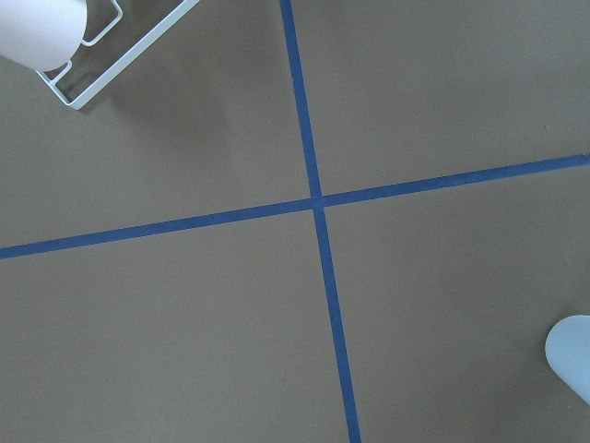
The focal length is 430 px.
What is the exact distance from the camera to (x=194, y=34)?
389mm

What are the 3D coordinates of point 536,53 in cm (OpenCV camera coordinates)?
(21.0, -14.8, 37.2)

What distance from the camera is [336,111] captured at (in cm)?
38.1

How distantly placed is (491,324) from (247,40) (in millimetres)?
331

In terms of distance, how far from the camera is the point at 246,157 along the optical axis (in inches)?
15.14

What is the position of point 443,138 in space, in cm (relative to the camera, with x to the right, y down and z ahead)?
(13.0, -7.4, 37.5)

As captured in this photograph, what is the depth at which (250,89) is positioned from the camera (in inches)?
15.17

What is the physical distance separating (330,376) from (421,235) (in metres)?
0.147

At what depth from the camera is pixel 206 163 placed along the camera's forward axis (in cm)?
38.7

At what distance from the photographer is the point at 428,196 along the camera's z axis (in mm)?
375

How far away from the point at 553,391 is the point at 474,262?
130 mm

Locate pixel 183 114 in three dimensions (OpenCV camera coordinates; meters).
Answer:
(-0.101, -0.099, 0.388)

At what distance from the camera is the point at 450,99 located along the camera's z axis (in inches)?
14.79

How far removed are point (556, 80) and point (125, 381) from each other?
1.526 ft

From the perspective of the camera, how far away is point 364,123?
37.9 centimetres

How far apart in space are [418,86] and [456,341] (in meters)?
0.225

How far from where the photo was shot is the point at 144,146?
0.390 m

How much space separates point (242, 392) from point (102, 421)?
132 mm

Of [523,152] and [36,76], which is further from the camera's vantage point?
[36,76]
